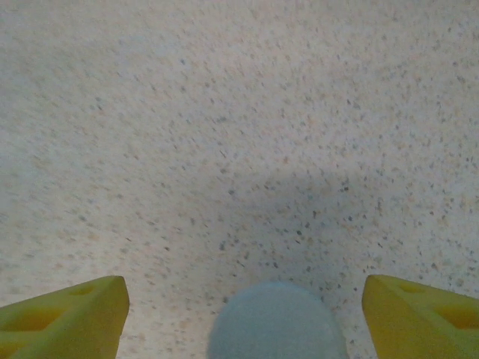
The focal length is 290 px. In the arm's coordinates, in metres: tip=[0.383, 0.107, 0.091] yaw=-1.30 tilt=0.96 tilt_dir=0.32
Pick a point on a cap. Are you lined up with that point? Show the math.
Cap: at (275, 322)
Spot straight below the gripper: (244, 291)
Gap right in the image ≈ 0.009 m
Gap up in the image ≈ -0.010 m
Image right, in the arm's axes = (cos(yaw), sin(yaw)) = (cos(-1.30), sin(-1.30)) = (0.267, -0.964)
Image up, in the arm's axes = (-sin(yaw), cos(yaw)) = (0.964, 0.267)
Move = gap right × image right + gap up × image up = 0.009 × (0.267, -0.964) + (-0.010) × (0.964, 0.267) = (-0.007, -0.011) m
New position = tip + move = (0.383, 0.107) + (-0.007, -0.011) = (0.376, 0.096) m
Distance to move = √((-0.007)² + (-0.011)²) = 0.013 m
Lined up (within 0.02 m)? 0.013 < 0.02, so yes
